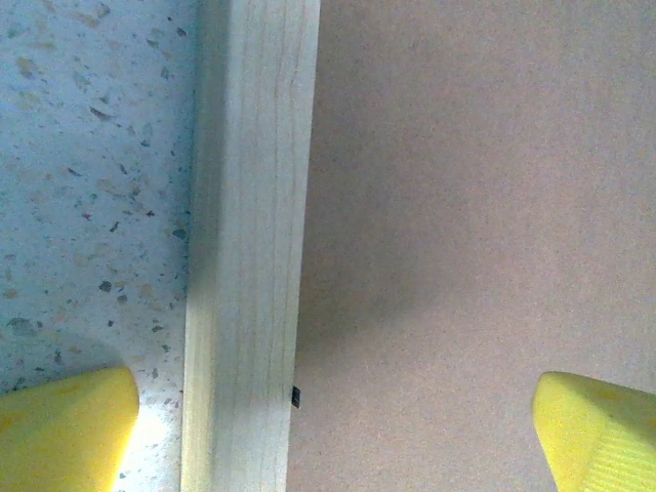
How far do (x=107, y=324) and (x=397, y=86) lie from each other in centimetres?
10.9

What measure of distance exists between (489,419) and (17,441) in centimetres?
17.9

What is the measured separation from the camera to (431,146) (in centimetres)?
14.1

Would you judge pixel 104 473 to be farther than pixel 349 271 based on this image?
No

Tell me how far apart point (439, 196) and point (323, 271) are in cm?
5.4

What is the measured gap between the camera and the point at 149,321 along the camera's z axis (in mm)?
94

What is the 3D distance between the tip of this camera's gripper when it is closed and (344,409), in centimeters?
4.9

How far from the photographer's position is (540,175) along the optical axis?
0.580 ft

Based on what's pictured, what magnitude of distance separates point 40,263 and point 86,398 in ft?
0.096

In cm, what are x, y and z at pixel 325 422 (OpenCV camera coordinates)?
(-0.1, 5.9, 13.2)

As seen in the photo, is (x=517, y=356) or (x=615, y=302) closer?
(x=517, y=356)

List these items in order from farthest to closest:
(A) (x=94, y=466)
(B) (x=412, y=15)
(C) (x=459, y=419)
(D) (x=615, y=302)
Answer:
(D) (x=615, y=302), (C) (x=459, y=419), (B) (x=412, y=15), (A) (x=94, y=466)

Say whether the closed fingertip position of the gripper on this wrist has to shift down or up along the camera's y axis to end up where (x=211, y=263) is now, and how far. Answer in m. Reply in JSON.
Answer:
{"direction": "up", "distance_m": 0.030}

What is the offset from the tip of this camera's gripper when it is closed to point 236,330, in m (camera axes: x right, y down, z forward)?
(-0.022, -0.015, -0.004)

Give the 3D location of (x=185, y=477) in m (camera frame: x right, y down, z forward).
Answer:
(-0.036, 0.059, 0.100)

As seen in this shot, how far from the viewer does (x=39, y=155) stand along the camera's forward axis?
3.11 inches

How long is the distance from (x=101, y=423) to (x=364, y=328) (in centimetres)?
8.0

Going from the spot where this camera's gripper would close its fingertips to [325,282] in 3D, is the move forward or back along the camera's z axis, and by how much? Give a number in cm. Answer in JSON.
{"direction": "forward", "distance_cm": 3.2}

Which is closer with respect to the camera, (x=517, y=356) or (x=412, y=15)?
(x=412, y=15)

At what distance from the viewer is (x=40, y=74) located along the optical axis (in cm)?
7.7

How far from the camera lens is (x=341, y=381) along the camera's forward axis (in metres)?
0.133

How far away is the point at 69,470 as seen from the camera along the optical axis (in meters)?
0.072

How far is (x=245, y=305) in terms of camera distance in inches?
3.52

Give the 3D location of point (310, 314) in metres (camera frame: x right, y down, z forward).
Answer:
(-0.006, 0.021, 0.123)

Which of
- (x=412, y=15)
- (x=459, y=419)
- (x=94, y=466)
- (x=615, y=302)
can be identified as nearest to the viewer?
(x=94, y=466)

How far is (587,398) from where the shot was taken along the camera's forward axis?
0.246 feet

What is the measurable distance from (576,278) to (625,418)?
0.512 feet
